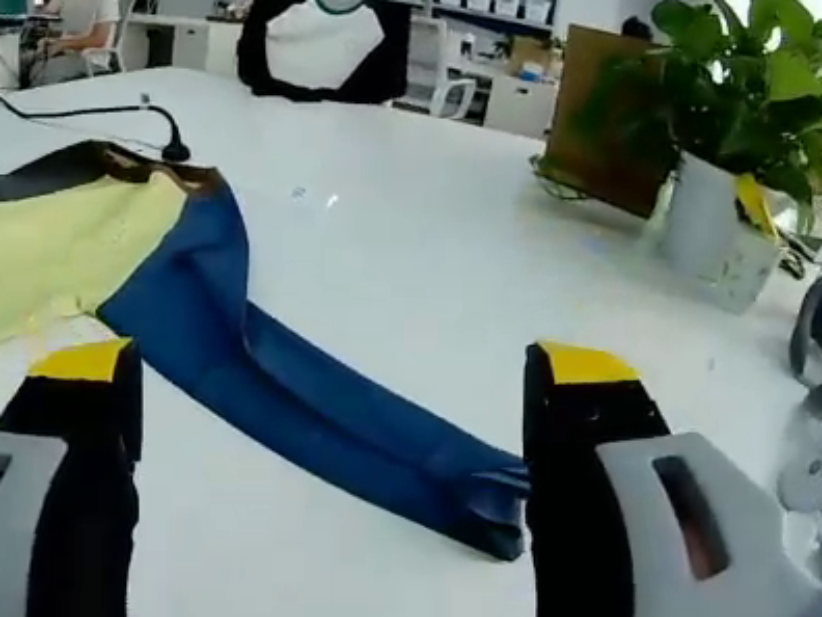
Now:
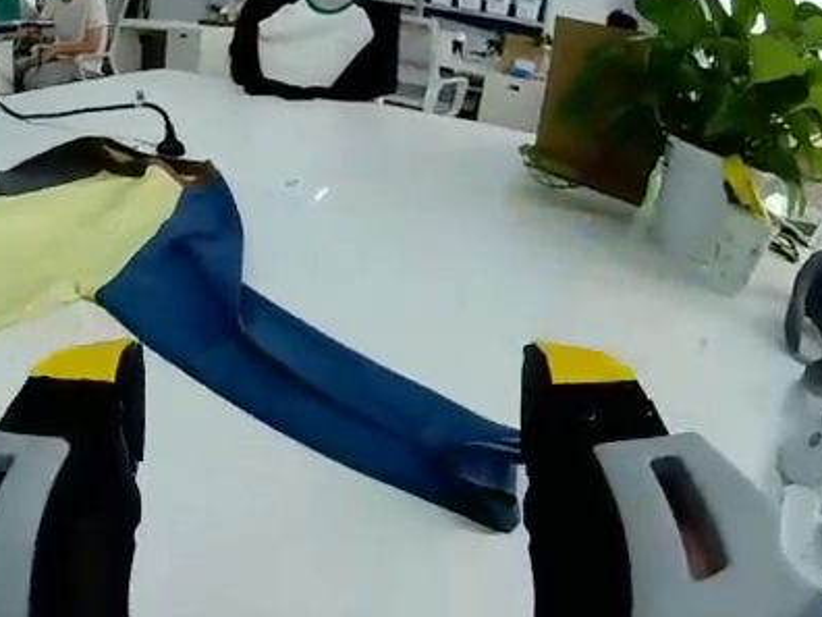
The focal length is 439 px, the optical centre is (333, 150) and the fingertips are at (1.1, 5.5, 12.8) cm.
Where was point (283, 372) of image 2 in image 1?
[288, 396]
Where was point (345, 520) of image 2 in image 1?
[348, 548]
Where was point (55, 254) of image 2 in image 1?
[56, 263]
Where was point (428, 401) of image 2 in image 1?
[437, 429]
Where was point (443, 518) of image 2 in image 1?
[446, 547]
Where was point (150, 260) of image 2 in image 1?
[153, 273]
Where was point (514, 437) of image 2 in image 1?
[519, 464]
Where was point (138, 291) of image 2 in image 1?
[139, 306]
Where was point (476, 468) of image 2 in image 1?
[482, 500]
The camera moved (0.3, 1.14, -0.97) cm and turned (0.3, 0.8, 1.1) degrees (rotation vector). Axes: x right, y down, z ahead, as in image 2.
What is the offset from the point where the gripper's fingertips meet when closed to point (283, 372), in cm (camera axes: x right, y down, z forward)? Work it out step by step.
Same point in image 1: (288, 396)
Lens distortion: too large to triangulate
Estimated depth ≈ 21.6 cm
Right of the camera ≈ -2.7 cm
Down from the camera ≈ 12.1 cm
Offset = (right, down, depth) − fingertips = (-2.7, 12.1, 21.6) − (1.1, 5.5, 12.8) = (-3.8, 6.6, 8.8) cm
Between the fingers? no
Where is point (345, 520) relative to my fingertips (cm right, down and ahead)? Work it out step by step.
Same point in image 1: (348, 548)
Lens distortion: too large to triangulate
Estimated depth ≈ 13.5 cm
Right of the camera ≈ 0.5 cm
Down from the camera ≈ 15.5 cm
Offset = (right, down, depth) − fingertips = (0.5, 15.5, 13.5) − (1.1, 5.5, 12.8) = (-0.6, 10.0, 0.7) cm
Between the fingers? no
